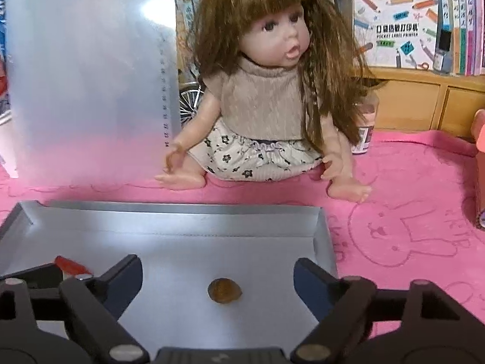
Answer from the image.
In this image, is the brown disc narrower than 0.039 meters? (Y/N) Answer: Y
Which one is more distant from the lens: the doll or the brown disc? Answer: doll
